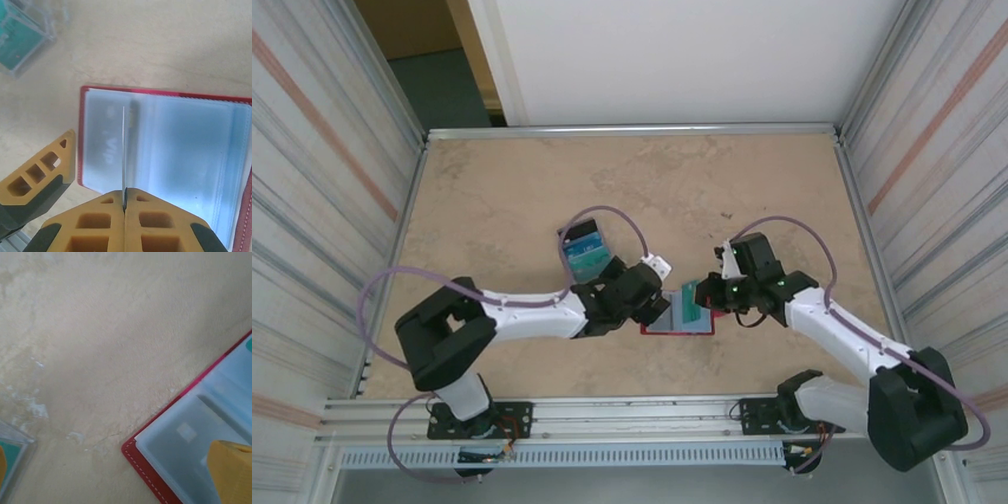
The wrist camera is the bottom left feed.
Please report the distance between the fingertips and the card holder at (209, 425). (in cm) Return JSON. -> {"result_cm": 7.8}
